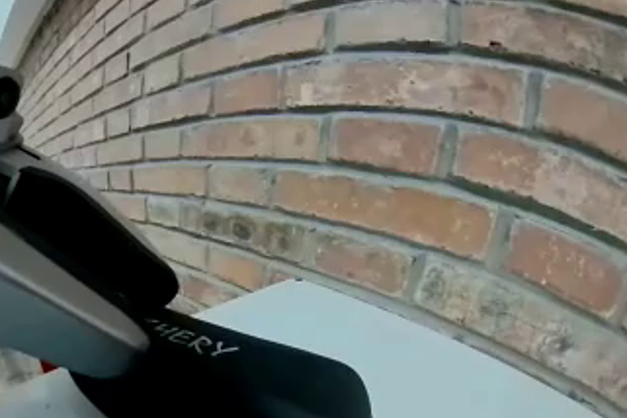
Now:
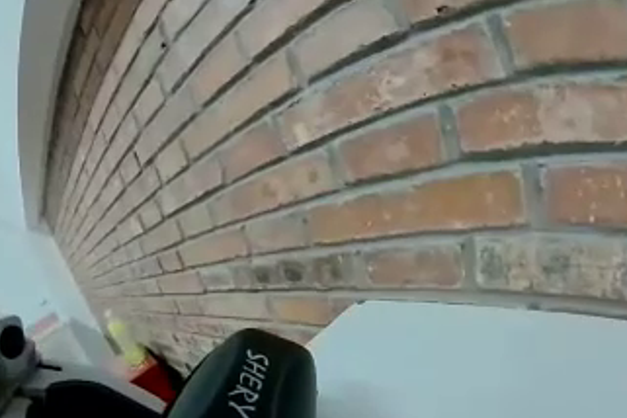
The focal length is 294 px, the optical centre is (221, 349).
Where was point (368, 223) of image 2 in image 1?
[333, 205]
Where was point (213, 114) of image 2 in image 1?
[227, 42]
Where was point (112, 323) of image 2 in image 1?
hidden
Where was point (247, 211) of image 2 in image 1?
[218, 151]
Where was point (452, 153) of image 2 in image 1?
[441, 170]
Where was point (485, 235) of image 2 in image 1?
[439, 257]
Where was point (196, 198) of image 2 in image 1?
[172, 120]
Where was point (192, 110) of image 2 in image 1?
[207, 30]
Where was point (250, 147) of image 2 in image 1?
[249, 88]
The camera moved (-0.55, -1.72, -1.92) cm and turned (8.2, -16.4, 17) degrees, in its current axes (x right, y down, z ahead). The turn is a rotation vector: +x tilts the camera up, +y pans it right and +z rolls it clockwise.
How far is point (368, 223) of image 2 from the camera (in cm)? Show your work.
In image 1: (333, 205)
Lens distortion: too large to triangulate
Depth ≈ 28.2 cm
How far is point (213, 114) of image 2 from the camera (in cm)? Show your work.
In image 1: (227, 42)
Lens distortion: too large to triangulate
Depth ≈ 34.9 cm
